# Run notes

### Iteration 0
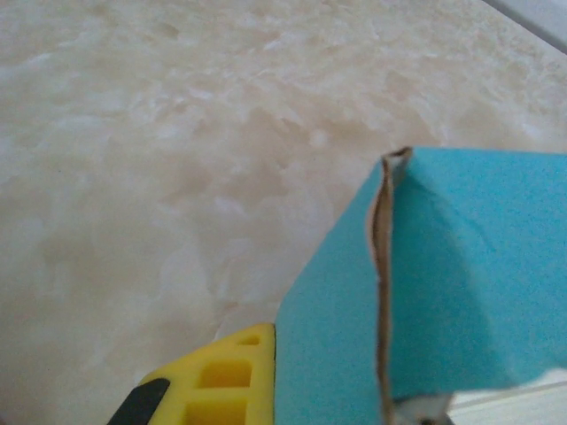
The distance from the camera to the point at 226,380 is 7.3 cm.
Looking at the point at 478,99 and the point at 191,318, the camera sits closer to the point at 191,318.

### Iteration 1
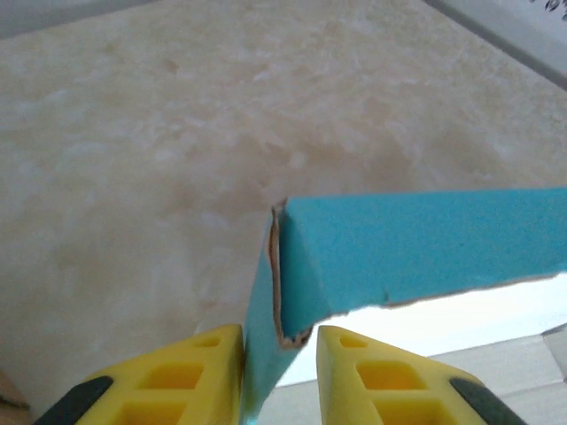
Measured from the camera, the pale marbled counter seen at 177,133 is 24.0 cm away.

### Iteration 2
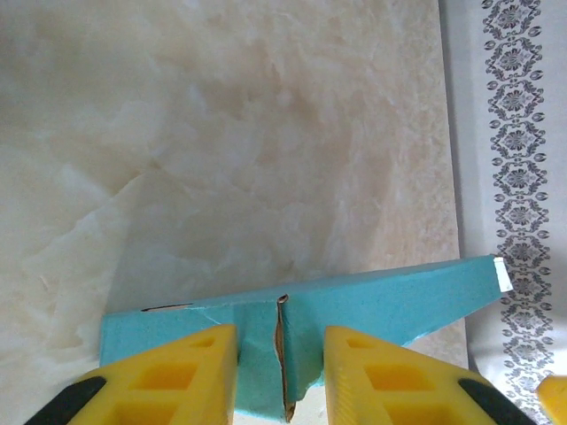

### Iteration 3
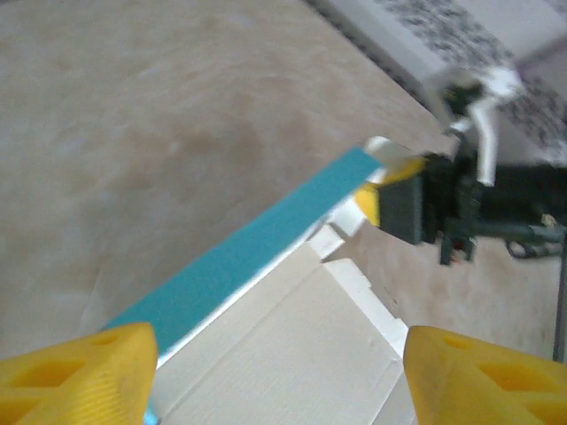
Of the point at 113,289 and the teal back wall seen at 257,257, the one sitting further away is the point at 113,289.
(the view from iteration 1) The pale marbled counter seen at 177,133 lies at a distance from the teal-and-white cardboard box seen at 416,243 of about 20.8 cm.
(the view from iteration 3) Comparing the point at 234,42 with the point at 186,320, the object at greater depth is the point at 234,42.
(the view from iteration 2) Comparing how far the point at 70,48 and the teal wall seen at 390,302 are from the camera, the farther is the point at 70,48.
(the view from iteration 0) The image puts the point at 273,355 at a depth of 7.3 cm.
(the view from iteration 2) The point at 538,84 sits 49.8 cm from the camera.
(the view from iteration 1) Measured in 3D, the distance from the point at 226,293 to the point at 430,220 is 13.7 cm.
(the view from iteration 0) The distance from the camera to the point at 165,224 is 16.7 cm.
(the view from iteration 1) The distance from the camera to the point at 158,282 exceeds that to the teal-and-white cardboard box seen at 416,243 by 11.6 cm.
